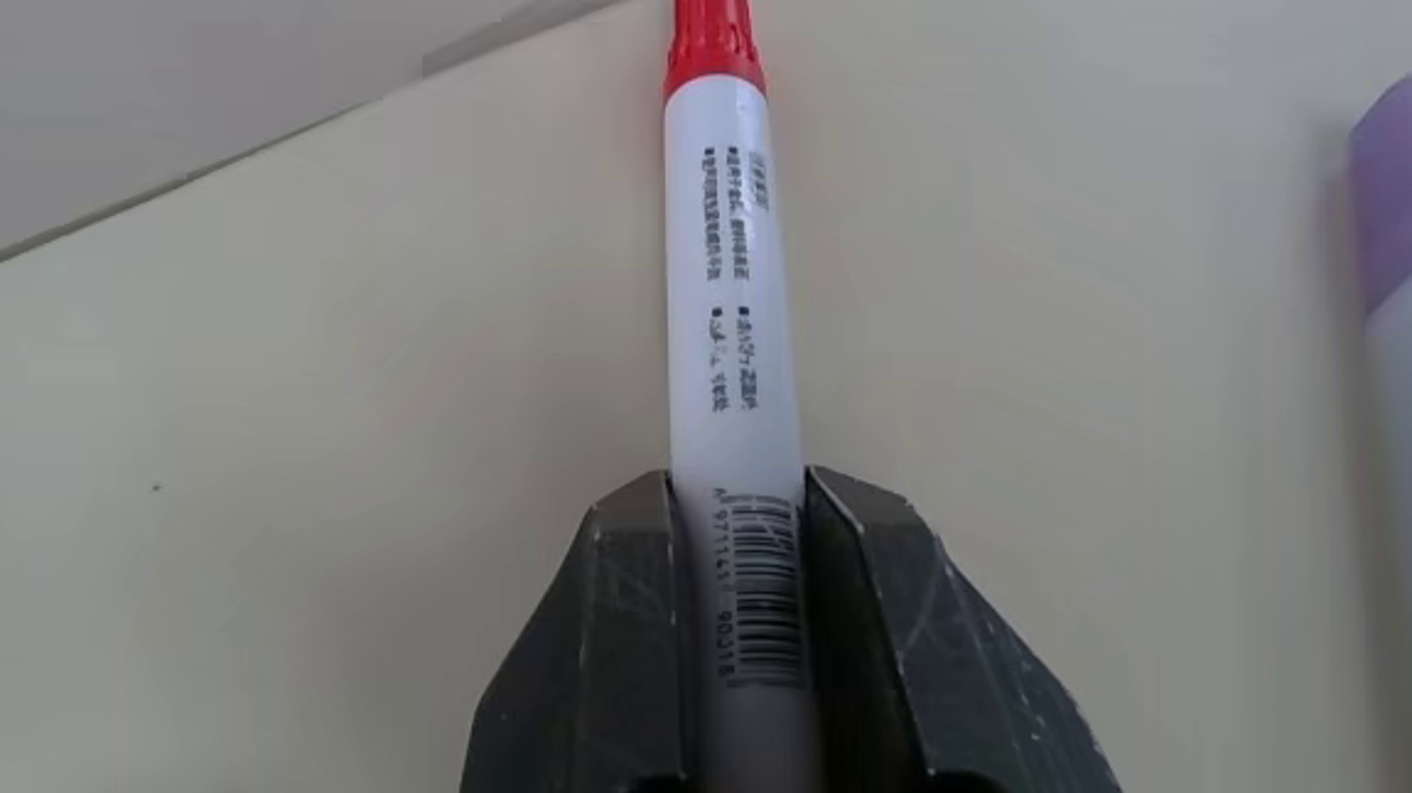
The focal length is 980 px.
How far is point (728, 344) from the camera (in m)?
0.103
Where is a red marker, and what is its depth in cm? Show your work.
Position in the image: (733, 430)
Edges: (671, 447), (798, 438)
Span in pixels = √((798 − 671)² + (447 − 438)²) = 127 px
True span ≈ 1.3 cm
Distance from the camera = focal length × true span / span in pixels = 980 × 1.3 / 127 = 10.0 cm
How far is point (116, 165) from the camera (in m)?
0.134
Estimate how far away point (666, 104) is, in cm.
12.6
